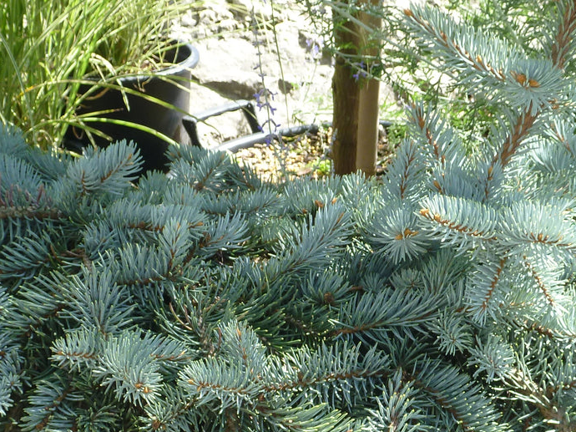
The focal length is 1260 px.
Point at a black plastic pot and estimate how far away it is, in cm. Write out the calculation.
Position in the image: (140, 110)
Edge pixels: (68, 149), (199, 61)
Size in the image = sqrt((199 - 68)^2 + (149 - 61)^2) = 158 px
Real size ≈ 17.0 cm
Depth = focal length * real size / size in the image = 1260 * 17.0 / 158 = 135.6 cm
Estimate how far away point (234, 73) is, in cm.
166.6
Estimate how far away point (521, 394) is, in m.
0.725
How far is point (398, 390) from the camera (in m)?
0.720
